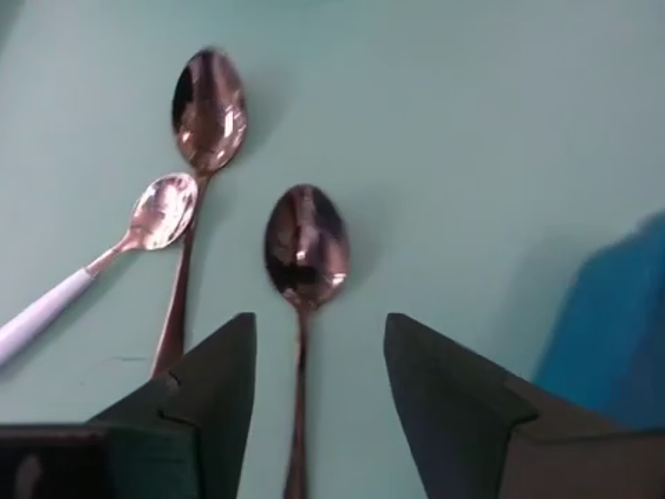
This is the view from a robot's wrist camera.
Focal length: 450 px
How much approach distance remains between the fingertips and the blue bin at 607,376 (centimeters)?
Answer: about 1.8 cm
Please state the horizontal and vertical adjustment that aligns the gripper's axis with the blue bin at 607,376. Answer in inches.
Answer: 3.5 in to the right; 1.0 in down
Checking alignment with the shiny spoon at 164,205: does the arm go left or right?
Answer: left
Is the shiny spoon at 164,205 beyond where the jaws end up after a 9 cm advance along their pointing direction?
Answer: yes
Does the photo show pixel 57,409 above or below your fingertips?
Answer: below
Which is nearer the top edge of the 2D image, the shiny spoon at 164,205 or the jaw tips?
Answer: the shiny spoon at 164,205
